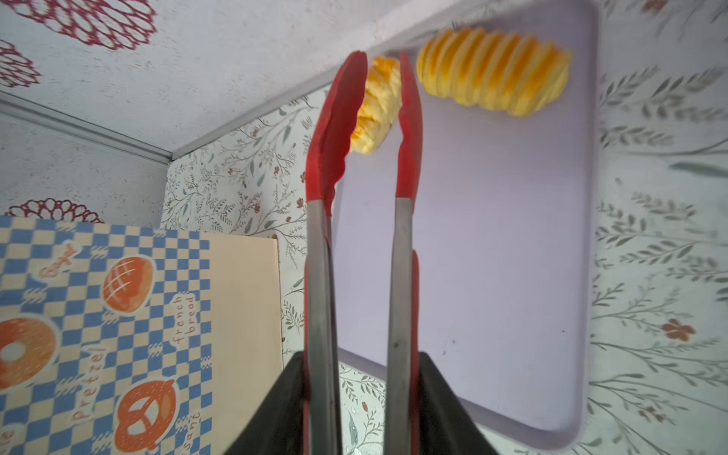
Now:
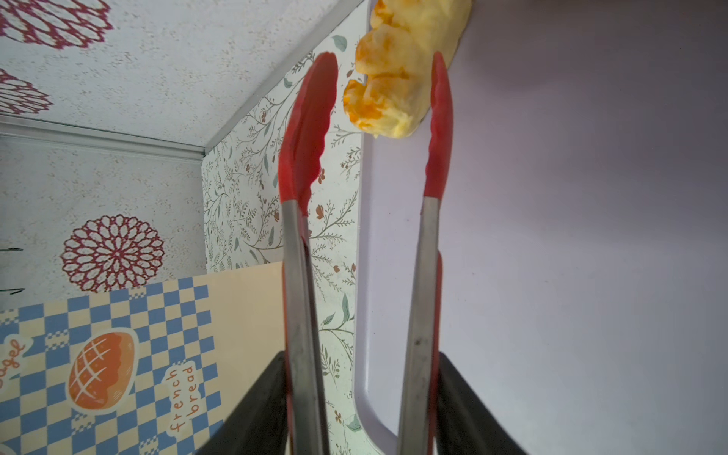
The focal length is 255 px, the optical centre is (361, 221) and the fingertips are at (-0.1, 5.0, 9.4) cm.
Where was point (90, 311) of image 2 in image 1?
[125, 237]
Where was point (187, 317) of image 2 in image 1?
[192, 260]
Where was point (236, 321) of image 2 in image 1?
[227, 273]
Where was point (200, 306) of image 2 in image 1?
[202, 255]
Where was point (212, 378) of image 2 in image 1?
[206, 310]
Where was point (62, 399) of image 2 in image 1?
[97, 297]
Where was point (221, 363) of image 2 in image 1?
[214, 300]
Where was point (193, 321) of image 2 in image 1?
[197, 264]
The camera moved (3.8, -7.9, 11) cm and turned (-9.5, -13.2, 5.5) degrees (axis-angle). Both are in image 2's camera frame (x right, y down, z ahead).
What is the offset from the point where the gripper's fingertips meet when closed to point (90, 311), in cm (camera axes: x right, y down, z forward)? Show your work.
Match in image 1: (125, 237)
Lens distortion: small
Corrected for the turn = (125, 237) rotated by (9.5, 13.2, -5.5) degrees = (217, 212)
Shift in x = 217 - 90 = 127 px
Pixels from centre = 217 - 361 = -144 px
Depth = (focal length · move right - pixels from centre · move ahead) / shift = (255 · 3.8 - (-144) · 11) / 127 = (969 - (-1584)) / 127 = 2553 / 127 = 20.1 cm
Right of the camera ≈ -21.5 cm
Down from the camera ≈ 6.7 cm
Offset = (right, down, depth) - fingertips = (-21.5, 6.7, 20.1) - (-0.1, 5.0, 9.4) = (-21.4, 1.7, 10.7) cm
Is that point where the fingertips would close? no
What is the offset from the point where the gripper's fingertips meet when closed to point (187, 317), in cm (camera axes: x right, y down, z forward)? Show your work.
Match in image 1: (192, 260)
Lens distortion: small
Corrected for the turn = (192, 260) rotated by (9.5, 13.2, -5.5) degrees = (270, 227)
Shift in y = 227 - 317 = -90 px
Pixels from centre = 227 - 221 = 6 px
Depth = (focal length · move down - pixels from centre · move ahead) / shift = (255 · (-7.9) - 6 · 11) / (-90) = (-2014.5 - 66) / (-90) = -2080.5 / (-90) = 23.1 cm
Right of the camera ≈ -15.9 cm
Down from the camera ≈ 8.2 cm
Offset = (right, down, depth) - fingertips = (-15.9, 8.2, 23.1) - (-0.1, 5.0, 9.4) = (-15.8, 3.2, 13.7) cm
Is that point where the fingertips would close? no
